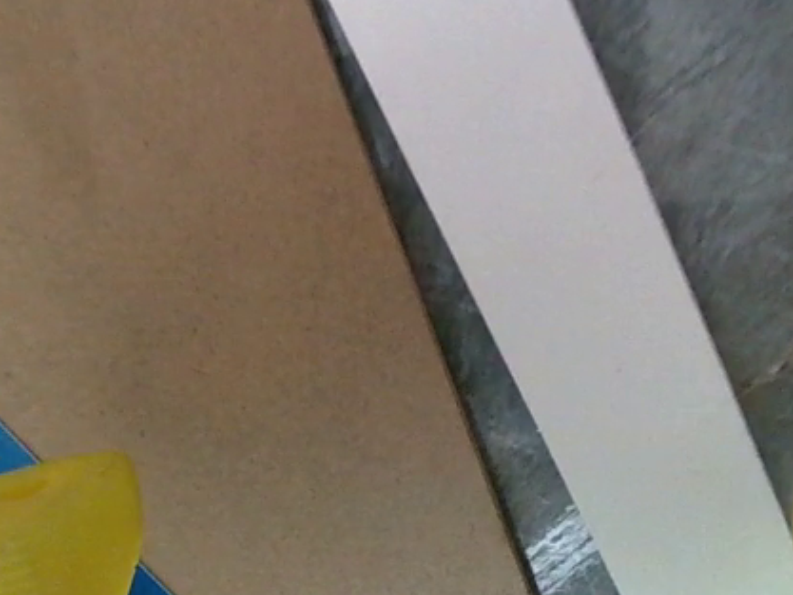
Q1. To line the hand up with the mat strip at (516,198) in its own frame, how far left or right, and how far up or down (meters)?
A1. right 0.006 m, up 0.033 m

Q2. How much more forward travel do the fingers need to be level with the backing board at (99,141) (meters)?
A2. 0.019 m

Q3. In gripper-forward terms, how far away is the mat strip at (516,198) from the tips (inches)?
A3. 0.6 in

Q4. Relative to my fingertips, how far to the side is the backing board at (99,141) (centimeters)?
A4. left 4.7 cm

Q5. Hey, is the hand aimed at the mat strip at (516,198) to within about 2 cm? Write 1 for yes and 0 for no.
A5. 0

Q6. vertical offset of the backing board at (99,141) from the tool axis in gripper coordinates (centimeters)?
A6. up 3.9 cm

